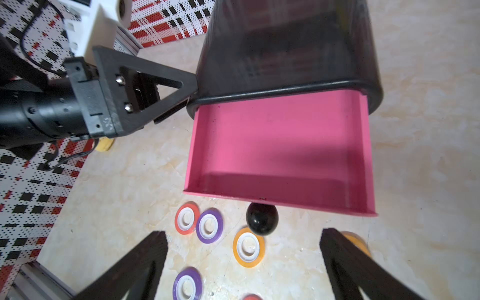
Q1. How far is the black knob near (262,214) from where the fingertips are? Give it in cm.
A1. 6 cm

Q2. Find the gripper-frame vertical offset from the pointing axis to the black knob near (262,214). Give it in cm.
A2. Down: 3 cm

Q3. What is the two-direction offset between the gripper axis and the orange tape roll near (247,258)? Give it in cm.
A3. Right: 1 cm / down: 19 cm

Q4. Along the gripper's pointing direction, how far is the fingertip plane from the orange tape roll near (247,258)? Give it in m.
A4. 0.11 m

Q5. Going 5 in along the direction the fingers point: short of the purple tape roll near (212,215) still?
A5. Yes

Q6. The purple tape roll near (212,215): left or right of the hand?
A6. Left

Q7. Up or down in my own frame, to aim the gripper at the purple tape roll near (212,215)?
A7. Down

